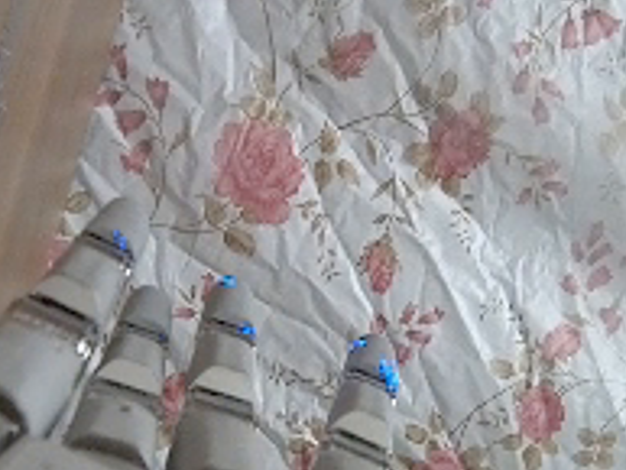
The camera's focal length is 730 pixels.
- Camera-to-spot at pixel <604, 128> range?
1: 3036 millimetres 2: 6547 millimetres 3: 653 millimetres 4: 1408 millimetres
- 3
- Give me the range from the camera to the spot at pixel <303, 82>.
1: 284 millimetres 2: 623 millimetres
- 2
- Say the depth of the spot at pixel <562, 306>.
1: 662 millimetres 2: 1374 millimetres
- 1
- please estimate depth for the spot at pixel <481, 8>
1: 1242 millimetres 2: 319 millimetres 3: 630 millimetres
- 3
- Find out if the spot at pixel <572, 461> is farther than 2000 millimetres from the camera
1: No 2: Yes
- 1
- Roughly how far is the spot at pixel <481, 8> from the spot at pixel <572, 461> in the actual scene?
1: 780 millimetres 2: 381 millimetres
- 2
